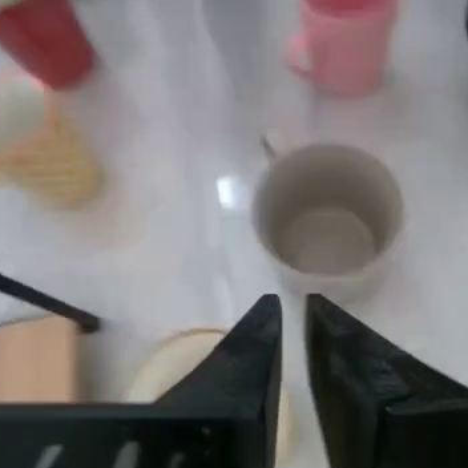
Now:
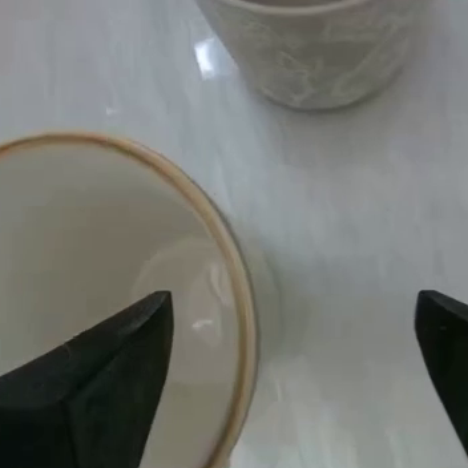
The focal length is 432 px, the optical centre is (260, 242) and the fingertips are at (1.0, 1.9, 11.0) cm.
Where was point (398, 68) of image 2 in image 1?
[374, 287]
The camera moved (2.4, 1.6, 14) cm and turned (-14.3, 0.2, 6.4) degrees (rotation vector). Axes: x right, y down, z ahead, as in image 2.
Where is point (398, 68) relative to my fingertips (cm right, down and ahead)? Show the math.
Match in image 1: (374, 287)
Lens distortion: small
Without the rotation = (374, 287) rotated by (14.3, -0.2, -6.4) degrees = (372, 166)
Parallax in y = 166 − 68 = 98 px
Pixels from centre = 166 − 242 = -76 px
Depth = (focal length × move down − pixels from centre × move ahead) ÷ parallax = (432 × 1.6 − (-76) × 14) ÷ 98 = (691.2 − (-1064)) ÷ 98 = 1755.2 ÷ 98 = 17.9 cm
Right of the camera = (x − centre x) × depth ÷ focal length = (398 − 260) × 17.9 ÷ 432 = 5.7 cm
Down from the camera = (y − centre y) × depth ÷ focal length = (68 − 242) × 17.9 ÷ 432 = -7.2 cm
From the fingertips = (right, down, depth) − fingertips = (5.7, -7.2, 17.9) − (1.0, 1.9, 11.0) = (4.7, -9.1, 6.9) cm
Would closing now pinch that exact spot? no
